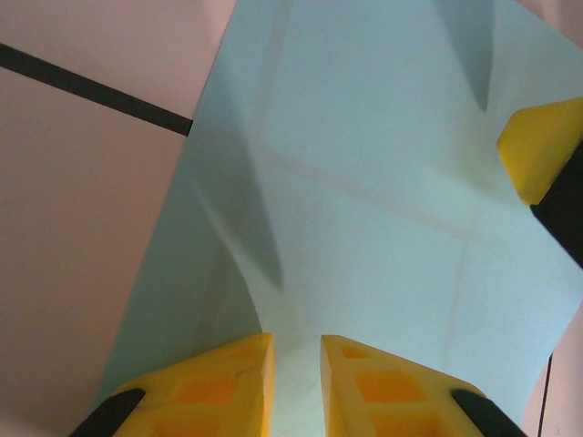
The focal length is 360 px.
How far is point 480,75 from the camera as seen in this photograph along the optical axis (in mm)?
144

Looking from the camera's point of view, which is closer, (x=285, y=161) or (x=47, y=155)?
(x=47, y=155)

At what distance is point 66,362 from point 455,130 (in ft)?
0.459

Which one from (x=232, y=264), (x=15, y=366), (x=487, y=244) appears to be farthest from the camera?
(x=487, y=244)

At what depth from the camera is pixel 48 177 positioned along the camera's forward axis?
2.65 inches

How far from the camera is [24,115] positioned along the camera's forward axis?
0.065m

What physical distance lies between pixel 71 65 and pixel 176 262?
4.4 centimetres

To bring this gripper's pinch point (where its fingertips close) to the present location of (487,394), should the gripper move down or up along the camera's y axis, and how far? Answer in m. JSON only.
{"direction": "down", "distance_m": 0.043}

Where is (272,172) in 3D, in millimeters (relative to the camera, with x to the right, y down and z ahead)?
(-4, -12, 94)

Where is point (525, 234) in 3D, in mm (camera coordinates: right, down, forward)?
(112, 7, 170)

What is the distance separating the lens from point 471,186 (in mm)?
144

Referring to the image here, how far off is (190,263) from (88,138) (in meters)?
0.033

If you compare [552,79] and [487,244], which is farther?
[552,79]

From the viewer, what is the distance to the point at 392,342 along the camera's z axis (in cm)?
12.2

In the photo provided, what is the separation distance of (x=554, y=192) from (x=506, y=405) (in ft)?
0.390

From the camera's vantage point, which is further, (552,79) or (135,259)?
(552,79)

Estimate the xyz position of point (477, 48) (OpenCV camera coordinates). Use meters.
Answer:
(0.075, -0.068, 0.142)

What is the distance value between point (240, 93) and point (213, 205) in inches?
1.11

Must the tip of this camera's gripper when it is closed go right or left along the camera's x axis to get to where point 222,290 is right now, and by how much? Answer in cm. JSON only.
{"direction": "left", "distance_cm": 1.8}

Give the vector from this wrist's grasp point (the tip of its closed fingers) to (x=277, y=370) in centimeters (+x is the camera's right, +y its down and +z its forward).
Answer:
(-0.5, 0.6, 0.3)

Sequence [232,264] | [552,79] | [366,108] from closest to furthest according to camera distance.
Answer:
[232,264], [366,108], [552,79]

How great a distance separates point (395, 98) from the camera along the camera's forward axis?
0.118 m

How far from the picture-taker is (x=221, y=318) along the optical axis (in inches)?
3.46

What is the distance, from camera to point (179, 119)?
8.0 cm

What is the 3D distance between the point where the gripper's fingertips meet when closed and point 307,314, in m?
0.012

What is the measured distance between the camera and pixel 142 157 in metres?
0.076
